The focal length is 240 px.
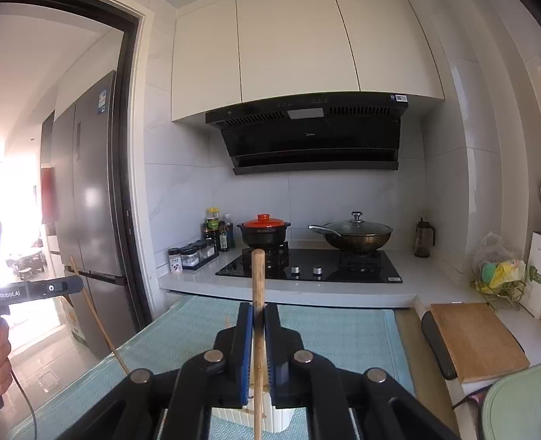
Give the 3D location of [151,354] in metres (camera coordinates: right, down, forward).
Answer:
(-0.321, 0.356, 0.508)

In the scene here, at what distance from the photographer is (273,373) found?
0.070 m

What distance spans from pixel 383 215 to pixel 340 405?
4.190 feet

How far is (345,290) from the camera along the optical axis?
0.748 m

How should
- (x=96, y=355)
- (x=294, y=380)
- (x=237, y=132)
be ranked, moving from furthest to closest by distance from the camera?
(x=96, y=355), (x=237, y=132), (x=294, y=380)

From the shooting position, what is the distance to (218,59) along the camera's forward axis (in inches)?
36.38

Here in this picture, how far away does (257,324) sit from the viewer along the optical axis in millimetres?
116

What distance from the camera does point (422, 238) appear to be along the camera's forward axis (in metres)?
1.022

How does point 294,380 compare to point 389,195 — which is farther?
point 389,195

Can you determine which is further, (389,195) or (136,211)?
(389,195)

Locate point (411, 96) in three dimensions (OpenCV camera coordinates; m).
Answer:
(0.573, -0.519, 0.750)

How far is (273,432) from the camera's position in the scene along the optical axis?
28.9 cm

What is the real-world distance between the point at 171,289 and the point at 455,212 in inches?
48.39

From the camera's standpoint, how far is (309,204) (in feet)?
4.246

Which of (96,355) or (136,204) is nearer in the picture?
(136,204)

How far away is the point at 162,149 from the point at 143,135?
0.145 meters

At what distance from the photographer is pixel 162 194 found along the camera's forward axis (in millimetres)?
998

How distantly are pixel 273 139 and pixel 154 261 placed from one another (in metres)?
0.790

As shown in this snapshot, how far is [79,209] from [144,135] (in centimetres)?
60.7

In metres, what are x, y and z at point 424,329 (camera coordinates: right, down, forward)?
(0.431, 0.282, 0.502)

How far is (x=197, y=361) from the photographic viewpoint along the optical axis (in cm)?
6.9

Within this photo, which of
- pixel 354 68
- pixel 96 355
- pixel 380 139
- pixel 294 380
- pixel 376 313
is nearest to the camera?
pixel 294 380

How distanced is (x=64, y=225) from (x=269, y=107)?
1395 mm
